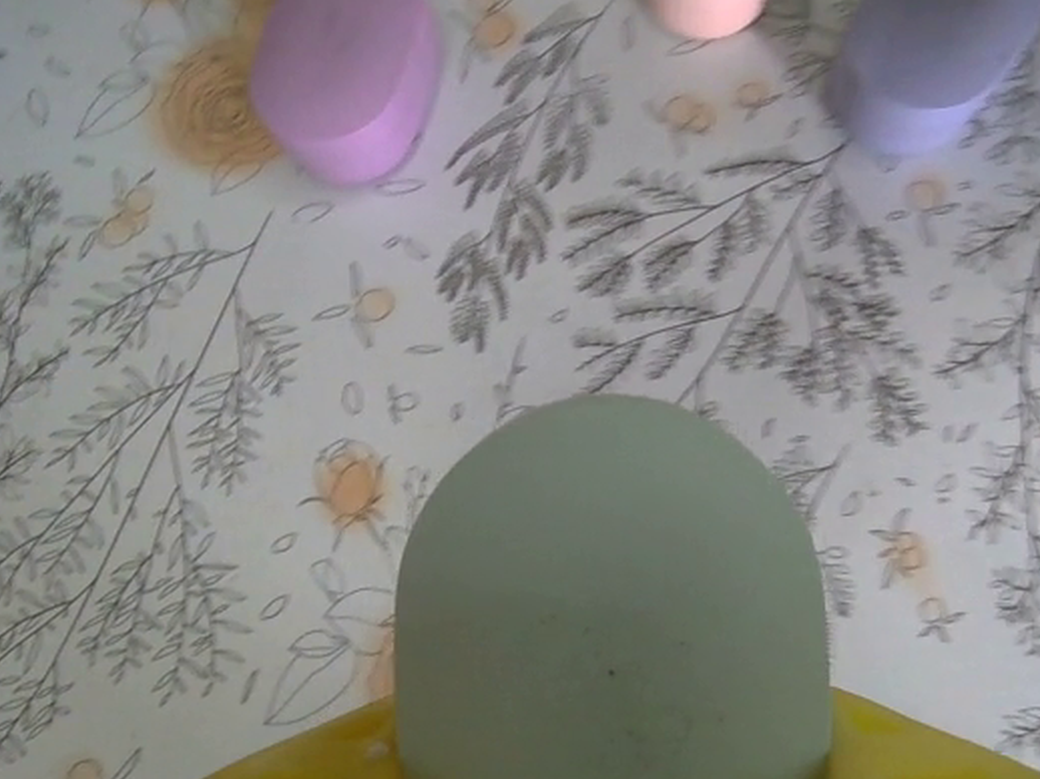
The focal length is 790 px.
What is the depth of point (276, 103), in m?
0.19
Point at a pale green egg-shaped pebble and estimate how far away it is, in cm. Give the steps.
Position in the image: (615, 699)
Opposite edges: (398, 664), (826, 664)
Apparent size = 826 − 398 = 428 px
Actual size ≈ 3.9 cm
Depth = focal length × actual size / apparent size = 790 × 3.9 / 428 = 7.2 cm
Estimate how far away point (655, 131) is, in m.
0.21
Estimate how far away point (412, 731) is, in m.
0.07
